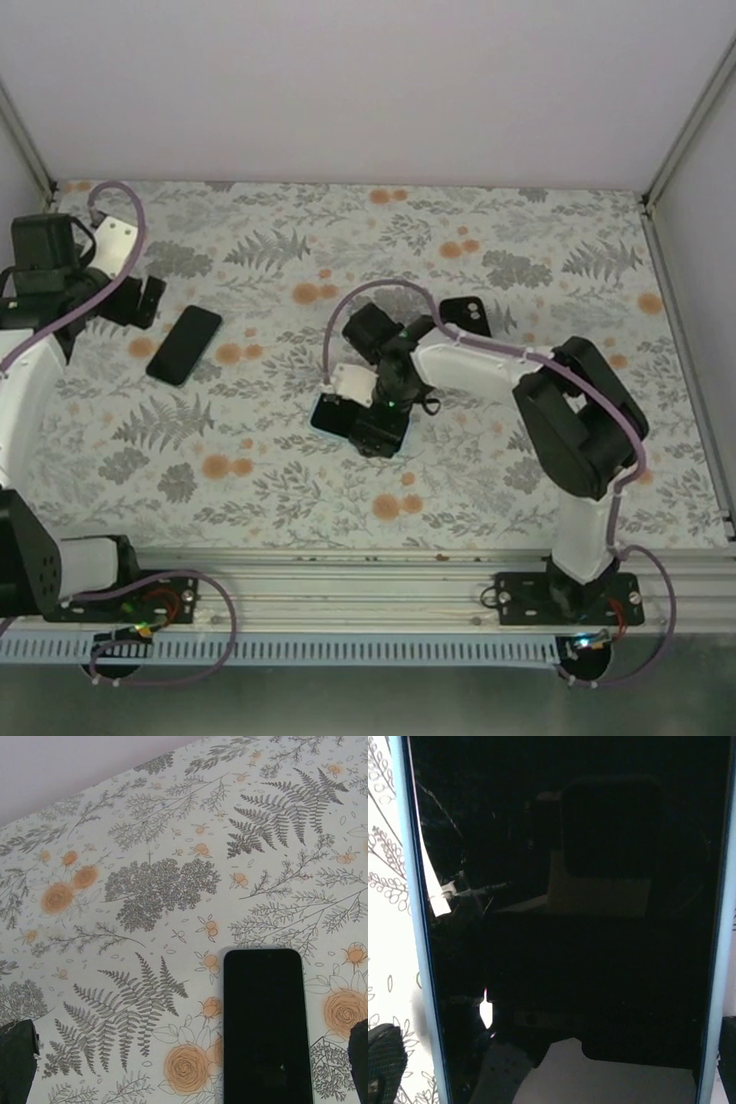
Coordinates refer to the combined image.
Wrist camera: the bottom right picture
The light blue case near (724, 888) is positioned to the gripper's right.
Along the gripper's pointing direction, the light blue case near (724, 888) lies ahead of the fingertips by 0.5 centimeters.
